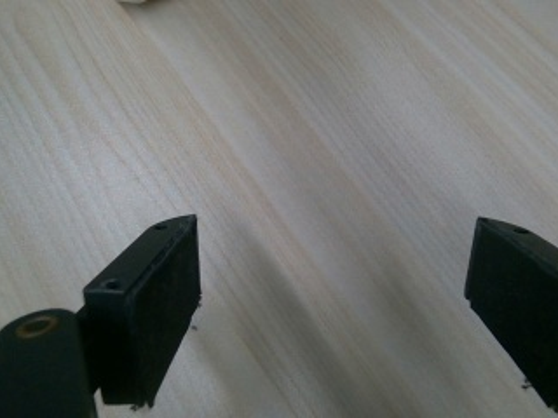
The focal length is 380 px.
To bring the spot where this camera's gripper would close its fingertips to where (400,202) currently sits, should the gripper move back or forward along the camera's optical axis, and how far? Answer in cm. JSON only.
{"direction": "forward", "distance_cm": 1.9}

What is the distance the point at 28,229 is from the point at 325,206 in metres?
0.10

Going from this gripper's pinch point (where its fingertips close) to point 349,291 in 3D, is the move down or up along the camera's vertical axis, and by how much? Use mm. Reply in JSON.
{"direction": "down", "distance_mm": 21}

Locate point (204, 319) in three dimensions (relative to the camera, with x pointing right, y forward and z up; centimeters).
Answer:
(-2.4, 12.6, -3.7)

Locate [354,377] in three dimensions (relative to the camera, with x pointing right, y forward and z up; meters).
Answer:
(0.024, 0.120, -0.054)

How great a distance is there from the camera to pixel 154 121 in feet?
0.46

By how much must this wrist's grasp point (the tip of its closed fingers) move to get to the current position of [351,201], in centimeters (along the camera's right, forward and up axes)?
(1.1, 2.0, 0.9)

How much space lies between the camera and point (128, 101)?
0.14 meters

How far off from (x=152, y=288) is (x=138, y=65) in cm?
10.7

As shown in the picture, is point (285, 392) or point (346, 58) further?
point (346, 58)

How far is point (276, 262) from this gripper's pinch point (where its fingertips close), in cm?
2.5

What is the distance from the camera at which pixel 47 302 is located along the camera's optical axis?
0.13 meters

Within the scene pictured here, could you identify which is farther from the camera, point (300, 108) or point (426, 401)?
point (300, 108)

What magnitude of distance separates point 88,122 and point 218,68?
5.2 cm

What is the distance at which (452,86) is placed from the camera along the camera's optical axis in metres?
0.14

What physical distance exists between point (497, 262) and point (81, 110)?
0.14 metres

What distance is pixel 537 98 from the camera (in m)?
0.14

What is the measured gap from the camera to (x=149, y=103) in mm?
143

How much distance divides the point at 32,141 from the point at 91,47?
4.2 cm

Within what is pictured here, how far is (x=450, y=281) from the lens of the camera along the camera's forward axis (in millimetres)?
125

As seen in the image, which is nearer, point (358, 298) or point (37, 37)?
point (358, 298)

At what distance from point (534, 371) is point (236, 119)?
11.5 centimetres

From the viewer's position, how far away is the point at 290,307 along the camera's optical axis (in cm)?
12.6

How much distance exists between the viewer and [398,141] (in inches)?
5.33

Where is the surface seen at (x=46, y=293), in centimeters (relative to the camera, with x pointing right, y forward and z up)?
(-7.8, 13.1, -2.9)
